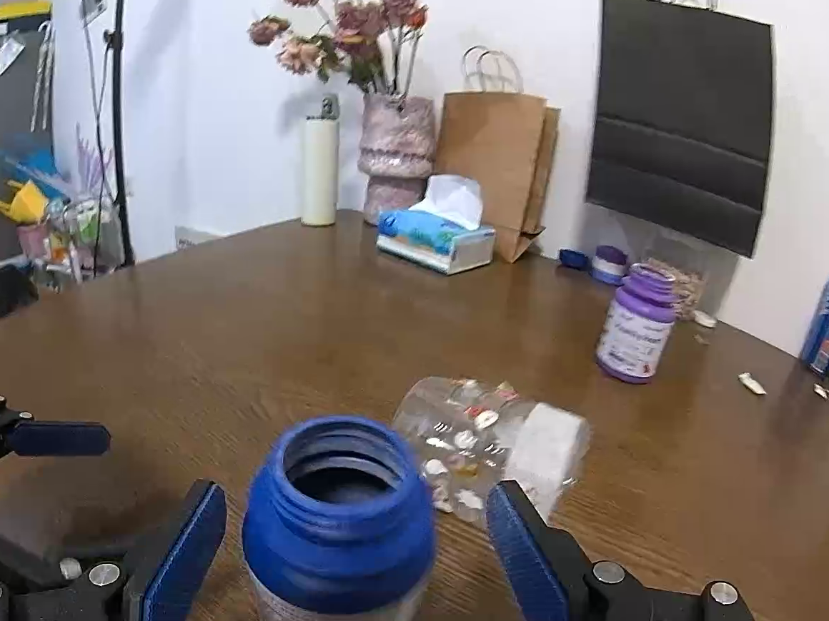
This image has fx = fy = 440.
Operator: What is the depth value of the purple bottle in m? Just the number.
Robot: 0.321
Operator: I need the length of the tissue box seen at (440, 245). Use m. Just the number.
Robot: 0.162
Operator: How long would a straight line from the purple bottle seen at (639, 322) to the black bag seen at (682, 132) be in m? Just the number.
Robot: 0.307
